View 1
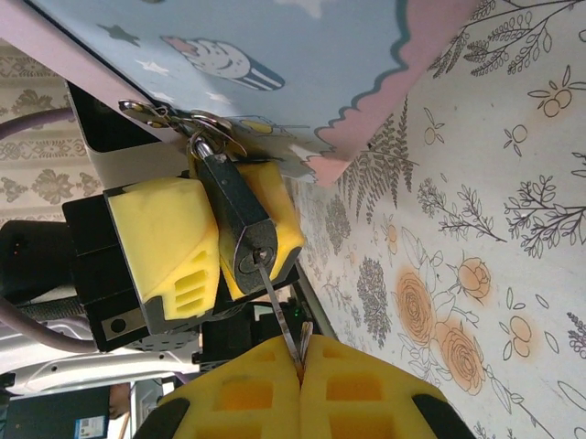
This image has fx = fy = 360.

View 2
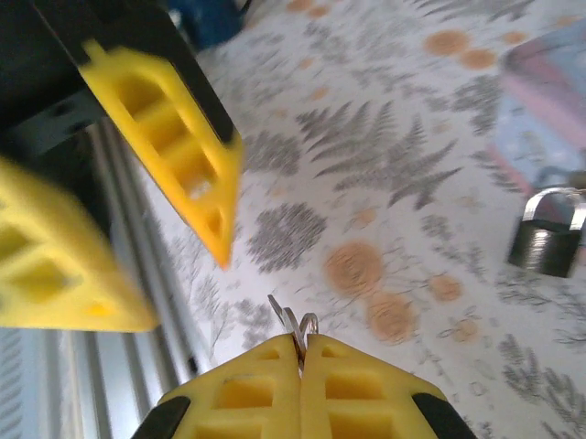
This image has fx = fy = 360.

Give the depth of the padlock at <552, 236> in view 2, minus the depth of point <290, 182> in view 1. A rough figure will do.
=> -35 cm
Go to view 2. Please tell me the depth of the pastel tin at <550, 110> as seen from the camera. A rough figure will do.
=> 18 cm
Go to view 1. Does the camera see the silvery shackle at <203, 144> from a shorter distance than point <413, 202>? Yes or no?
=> yes
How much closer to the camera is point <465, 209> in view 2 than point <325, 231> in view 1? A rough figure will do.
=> 12 cm
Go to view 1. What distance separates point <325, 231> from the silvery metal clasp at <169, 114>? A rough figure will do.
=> 27 cm
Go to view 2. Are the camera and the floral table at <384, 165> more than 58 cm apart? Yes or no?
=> no
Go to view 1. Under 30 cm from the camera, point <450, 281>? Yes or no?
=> yes
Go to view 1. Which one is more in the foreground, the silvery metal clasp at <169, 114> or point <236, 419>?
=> point <236, 419>
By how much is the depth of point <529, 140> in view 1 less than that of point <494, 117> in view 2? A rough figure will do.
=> 17 cm
